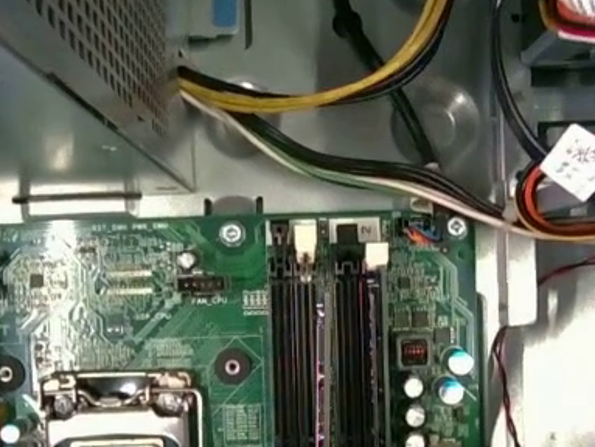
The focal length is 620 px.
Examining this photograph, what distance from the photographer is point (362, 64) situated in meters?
0.218

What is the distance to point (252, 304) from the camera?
0.657ft

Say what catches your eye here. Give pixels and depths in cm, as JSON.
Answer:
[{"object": "green motherboard", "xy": [104, 300], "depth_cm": 20.0}]

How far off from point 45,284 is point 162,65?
0.083 metres

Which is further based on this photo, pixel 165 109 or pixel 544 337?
pixel 544 337

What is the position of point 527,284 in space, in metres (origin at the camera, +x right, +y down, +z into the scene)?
(0.077, 0.021, 0.207)

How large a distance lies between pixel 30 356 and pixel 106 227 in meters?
0.050

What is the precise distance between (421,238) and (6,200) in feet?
0.459

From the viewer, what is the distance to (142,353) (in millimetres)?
198

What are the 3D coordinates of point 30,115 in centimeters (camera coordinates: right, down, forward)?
(-4.6, -1.9, 10.8)

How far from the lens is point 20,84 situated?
0.090 metres

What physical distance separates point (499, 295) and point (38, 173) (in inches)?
5.88

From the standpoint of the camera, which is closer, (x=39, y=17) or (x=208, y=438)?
(x=39, y=17)

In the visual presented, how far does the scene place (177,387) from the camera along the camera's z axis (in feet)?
0.637

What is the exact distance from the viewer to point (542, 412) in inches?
8.38

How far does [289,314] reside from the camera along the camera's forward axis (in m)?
0.195

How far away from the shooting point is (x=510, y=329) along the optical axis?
0.212 metres

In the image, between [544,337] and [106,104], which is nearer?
[106,104]
